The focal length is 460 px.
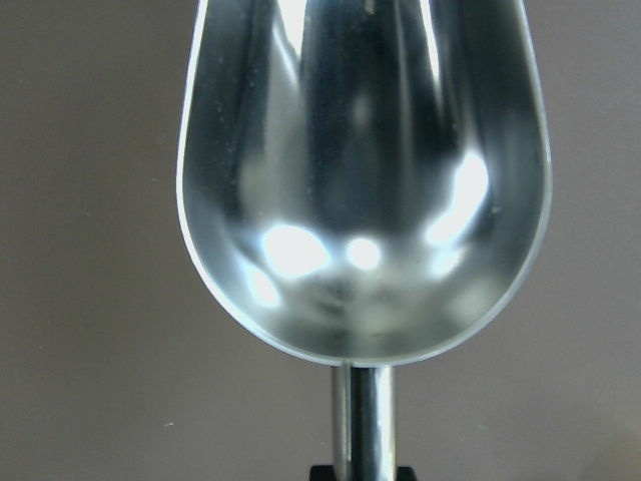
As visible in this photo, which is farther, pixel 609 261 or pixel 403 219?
pixel 609 261

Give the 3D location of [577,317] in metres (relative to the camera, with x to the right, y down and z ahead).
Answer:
(0.138, 0.042, 0.250)

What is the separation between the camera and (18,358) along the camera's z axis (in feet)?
0.948

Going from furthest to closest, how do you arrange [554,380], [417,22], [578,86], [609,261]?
[554,380] > [609,261] > [578,86] > [417,22]

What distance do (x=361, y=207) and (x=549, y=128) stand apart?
131mm

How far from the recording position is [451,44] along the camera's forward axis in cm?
15.2

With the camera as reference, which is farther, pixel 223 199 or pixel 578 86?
pixel 578 86

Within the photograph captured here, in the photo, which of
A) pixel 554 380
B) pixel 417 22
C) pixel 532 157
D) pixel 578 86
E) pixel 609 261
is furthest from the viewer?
pixel 554 380

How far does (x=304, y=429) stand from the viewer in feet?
0.936

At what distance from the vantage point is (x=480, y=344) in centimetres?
26.0

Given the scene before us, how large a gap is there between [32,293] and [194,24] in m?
0.183

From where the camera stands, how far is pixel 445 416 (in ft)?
0.900

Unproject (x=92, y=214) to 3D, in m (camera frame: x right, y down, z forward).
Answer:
(-0.128, -0.013, 0.259)

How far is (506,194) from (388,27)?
6.9 centimetres

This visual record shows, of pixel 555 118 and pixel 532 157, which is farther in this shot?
pixel 555 118

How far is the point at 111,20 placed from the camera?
23.0cm

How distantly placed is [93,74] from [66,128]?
0.033 metres

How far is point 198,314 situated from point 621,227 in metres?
0.232

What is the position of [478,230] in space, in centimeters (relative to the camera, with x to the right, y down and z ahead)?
(5.3, -0.3, 15.6)

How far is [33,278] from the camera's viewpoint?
273 millimetres

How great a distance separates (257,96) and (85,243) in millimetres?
168

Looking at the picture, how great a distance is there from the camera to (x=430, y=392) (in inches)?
10.66

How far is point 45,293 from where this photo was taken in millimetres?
275
